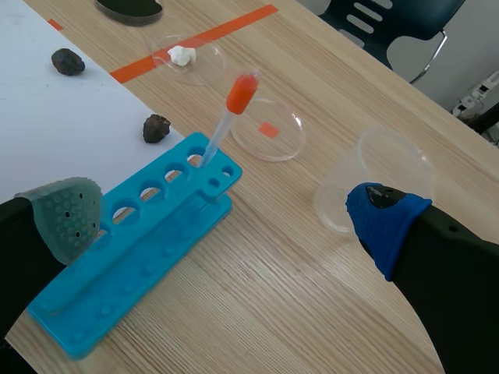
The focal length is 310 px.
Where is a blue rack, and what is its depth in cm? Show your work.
Position in the image: (96, 291)
Edge pixels: (44, 327), (219, 151)
Span in pixels = sqrt((219 - 44)**2 + (327 - 151)**2) = 248 px
Physical span ~ 16.7 cm
Depth = focal length * physical span / span in pixels = 310 * 16.7 / 248 = 20.9 cm
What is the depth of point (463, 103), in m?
1.555
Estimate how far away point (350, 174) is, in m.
0.265
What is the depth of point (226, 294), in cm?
25.4
